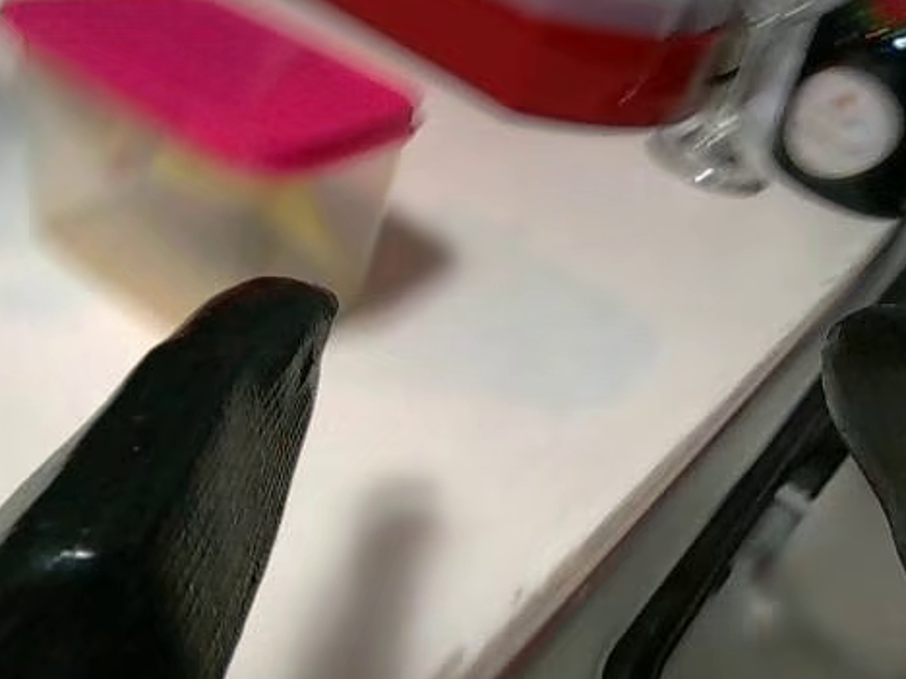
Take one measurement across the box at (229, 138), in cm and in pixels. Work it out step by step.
Real span ≈ 10.8 cm
Edges: (30, 165), (416, 114)
Span in pixels = √((416 - 30)² + (165 - 114)²) = 389 px
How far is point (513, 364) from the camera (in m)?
0.24
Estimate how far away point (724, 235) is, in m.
0.36
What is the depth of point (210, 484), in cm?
6.6
